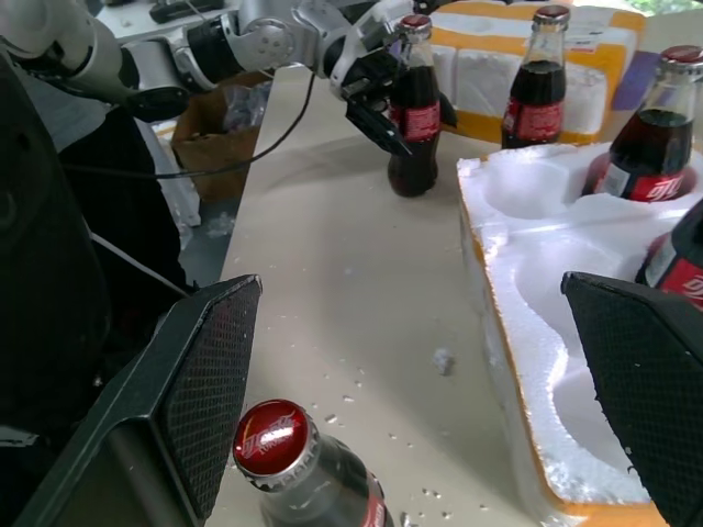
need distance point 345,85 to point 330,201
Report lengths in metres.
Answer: 0.131 metres
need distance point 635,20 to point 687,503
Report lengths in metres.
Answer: 0.578 metres
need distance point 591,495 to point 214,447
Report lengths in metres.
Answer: 0.182 metres
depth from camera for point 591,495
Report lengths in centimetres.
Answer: 18.3 centimetres
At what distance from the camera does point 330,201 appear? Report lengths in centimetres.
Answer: 50.1 centimetres
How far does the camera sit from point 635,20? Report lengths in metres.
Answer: 0.475 metres
